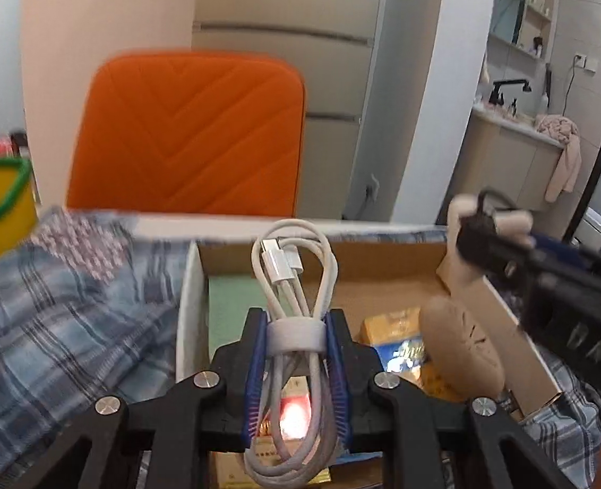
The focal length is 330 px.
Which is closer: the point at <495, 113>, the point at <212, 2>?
The point at <212, 2>.
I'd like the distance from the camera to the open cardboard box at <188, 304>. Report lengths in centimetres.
19.1 cm.
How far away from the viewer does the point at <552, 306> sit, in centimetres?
7.0 cm.
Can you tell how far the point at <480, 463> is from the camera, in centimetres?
5.1 cm.
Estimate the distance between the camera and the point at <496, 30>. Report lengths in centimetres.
122.2 cm.
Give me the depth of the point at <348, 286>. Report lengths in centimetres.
28.3 cm.
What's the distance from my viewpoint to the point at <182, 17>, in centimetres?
102.4 cm.
